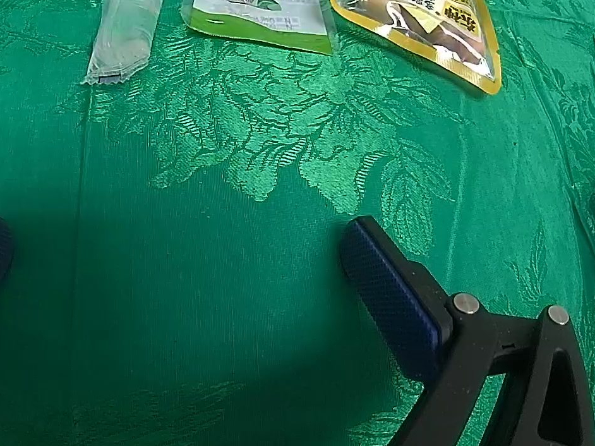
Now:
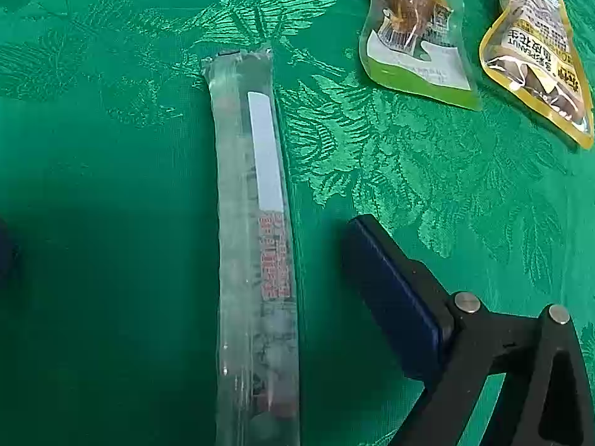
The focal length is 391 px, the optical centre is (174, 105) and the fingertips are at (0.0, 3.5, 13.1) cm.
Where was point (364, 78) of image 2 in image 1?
[187, 29]
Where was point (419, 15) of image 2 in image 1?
out of view
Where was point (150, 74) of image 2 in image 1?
out of view
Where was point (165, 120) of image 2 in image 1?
out of view
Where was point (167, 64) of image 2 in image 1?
[12, 33]
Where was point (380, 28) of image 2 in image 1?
out of view
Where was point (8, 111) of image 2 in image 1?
out of view
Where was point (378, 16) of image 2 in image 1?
out of view
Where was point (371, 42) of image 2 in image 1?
out of view
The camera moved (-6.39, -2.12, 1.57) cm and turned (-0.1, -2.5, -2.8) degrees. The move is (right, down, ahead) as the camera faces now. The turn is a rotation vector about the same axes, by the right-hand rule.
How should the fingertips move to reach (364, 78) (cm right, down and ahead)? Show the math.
Same point in image 1: (187, 29)
Lens distortion: too large to triangulate
Depth by eye ≈ 15.2 cm
Right of the camera ≈ 8.1 cm
Down from the camera ≈ -1.2 cm
From the fingertips = (right, down, depth) - fingertips = (8.1, -1.2, 15.2) - (0.0, 3.5, 13.1) = (8.1, -4.7, 2.1) cm
Between the fingers? no
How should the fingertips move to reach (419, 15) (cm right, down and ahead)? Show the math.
Same point in image 1: out of view, so can't triangulate
Depth by eye ≈ 15.7 cm
Right of the camera ≈ 11.7 cm
Down from the camera ≈ -4.3 cm
From the fingertips = (right, down, depth) - fingertips = (11.7, -4.3, 15.7) - (0.0, 3.5, 13.1) = (11.7, -7.8, 2.6) cm
Between the fingers? no
